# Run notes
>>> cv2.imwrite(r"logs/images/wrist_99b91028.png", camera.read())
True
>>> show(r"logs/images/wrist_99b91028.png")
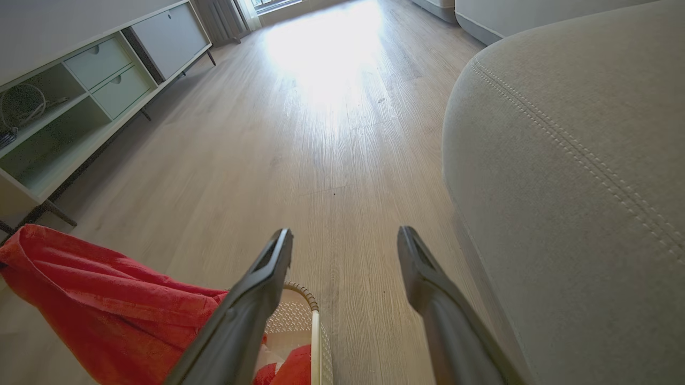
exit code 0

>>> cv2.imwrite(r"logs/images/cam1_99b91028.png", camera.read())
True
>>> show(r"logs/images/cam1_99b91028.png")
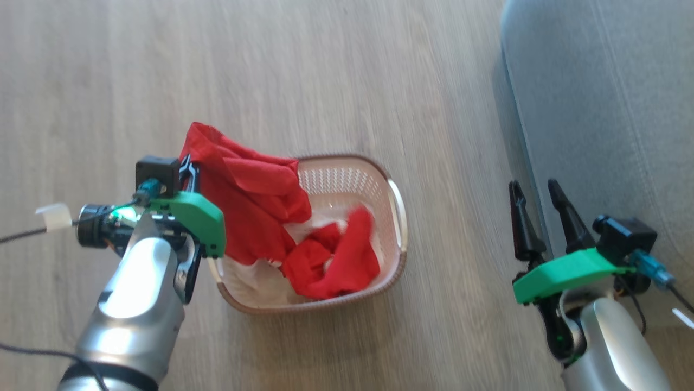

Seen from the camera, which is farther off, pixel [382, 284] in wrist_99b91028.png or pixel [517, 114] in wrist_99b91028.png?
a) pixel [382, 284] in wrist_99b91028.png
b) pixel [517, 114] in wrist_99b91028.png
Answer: a
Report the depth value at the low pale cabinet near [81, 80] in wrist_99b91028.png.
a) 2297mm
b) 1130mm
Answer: b
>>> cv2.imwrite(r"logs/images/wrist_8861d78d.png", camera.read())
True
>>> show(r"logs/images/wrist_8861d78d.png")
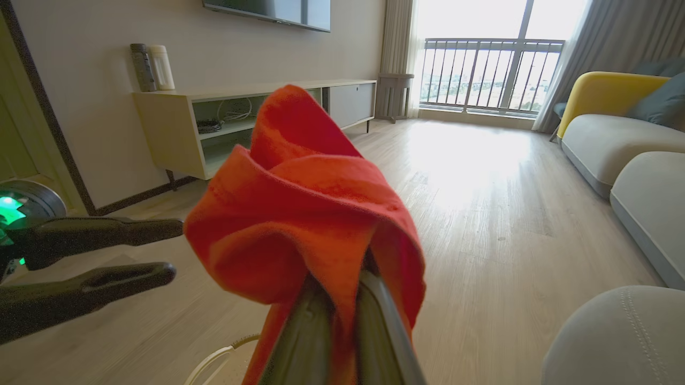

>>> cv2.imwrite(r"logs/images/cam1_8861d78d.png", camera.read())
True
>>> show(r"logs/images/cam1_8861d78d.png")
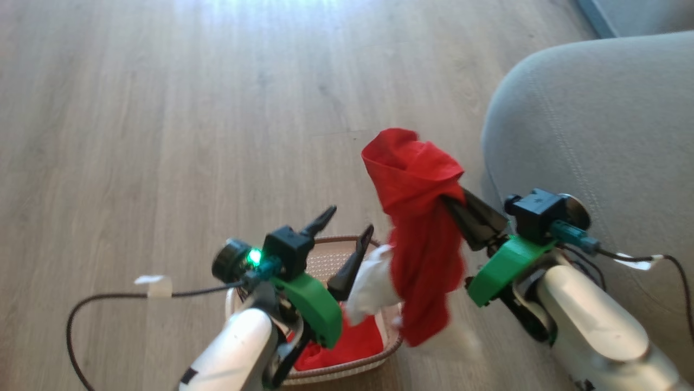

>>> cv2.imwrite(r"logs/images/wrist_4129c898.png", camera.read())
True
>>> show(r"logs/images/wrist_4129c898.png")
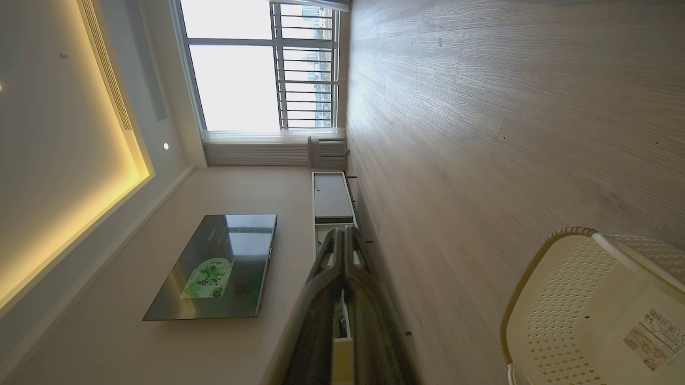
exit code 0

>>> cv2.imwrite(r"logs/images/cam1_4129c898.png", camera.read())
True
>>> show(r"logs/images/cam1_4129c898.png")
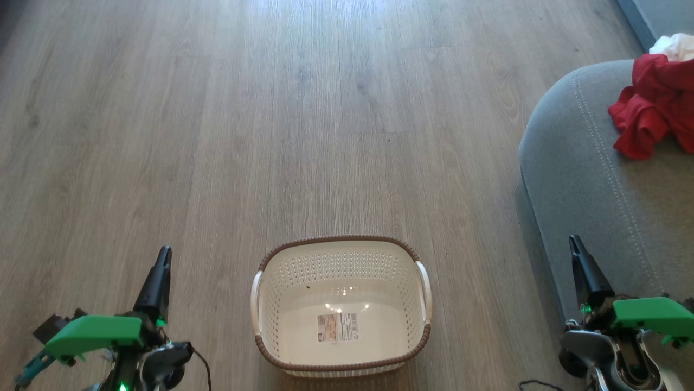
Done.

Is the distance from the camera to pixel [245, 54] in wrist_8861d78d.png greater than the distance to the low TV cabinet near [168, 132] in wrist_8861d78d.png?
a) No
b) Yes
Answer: b
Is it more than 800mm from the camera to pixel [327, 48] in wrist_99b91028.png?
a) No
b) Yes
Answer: b
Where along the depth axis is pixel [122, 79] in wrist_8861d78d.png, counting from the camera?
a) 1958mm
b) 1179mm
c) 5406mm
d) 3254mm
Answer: b
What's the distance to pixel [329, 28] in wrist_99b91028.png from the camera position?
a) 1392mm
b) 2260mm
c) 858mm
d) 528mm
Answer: b
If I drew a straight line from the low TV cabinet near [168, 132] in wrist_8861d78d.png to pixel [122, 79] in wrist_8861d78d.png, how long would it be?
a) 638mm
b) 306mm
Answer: b
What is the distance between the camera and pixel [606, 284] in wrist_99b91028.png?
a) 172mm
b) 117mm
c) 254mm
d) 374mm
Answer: a
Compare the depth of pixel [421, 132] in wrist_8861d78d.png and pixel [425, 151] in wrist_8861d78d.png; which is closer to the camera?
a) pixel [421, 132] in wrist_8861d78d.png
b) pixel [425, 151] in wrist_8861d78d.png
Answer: b
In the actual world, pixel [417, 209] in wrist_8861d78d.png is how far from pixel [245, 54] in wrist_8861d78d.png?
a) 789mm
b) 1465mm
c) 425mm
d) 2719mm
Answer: b
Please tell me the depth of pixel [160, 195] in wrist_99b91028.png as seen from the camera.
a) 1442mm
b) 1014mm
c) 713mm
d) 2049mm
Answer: b
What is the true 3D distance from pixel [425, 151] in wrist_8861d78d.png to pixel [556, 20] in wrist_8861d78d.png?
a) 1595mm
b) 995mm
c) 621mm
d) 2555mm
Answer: d
